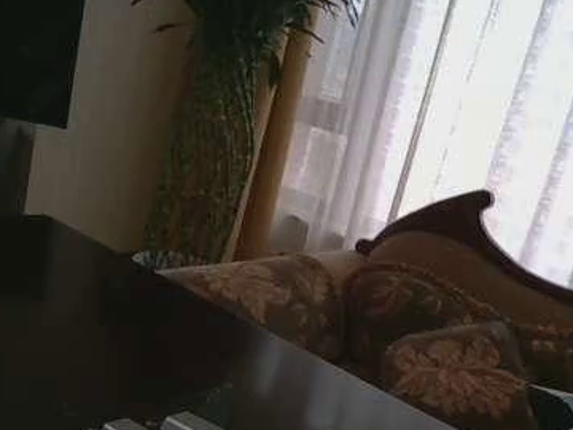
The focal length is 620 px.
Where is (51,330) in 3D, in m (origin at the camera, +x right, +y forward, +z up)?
(-0.202, 0.557, -0.101)

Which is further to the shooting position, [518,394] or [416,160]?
[416,160]

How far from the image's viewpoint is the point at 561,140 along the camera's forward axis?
2112 mm

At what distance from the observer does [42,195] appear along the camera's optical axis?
2650 millimetres

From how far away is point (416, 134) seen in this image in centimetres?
243.8

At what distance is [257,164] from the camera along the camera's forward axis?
2801mm

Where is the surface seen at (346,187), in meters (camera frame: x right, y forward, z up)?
(0.260, 2.672, 0.117)

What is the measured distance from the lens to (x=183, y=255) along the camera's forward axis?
7.332 feet

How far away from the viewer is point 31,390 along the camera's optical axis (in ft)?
1.51

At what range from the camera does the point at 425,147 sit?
95.46 inches

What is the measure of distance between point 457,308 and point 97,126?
71.90 inches

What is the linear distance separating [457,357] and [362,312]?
0.32 metres

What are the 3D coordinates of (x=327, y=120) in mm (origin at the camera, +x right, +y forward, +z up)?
(182, 2744, 410)

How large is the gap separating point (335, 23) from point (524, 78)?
88.3 centimetres

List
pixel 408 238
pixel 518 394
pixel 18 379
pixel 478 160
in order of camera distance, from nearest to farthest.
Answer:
pixel 18 379
pixel 518 394
pixel 408 238
pixel 478 160

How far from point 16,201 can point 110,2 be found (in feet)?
2.84

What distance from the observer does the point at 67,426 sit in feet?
1.40

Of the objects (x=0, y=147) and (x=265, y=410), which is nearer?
(x=265, y=410)

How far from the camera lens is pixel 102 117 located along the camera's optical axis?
274.2 cm

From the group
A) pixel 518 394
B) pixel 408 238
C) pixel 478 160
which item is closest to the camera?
pixel 518 394

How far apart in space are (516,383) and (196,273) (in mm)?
745

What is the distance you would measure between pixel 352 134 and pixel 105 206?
1156mm

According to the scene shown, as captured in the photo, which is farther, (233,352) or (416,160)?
(416,160)
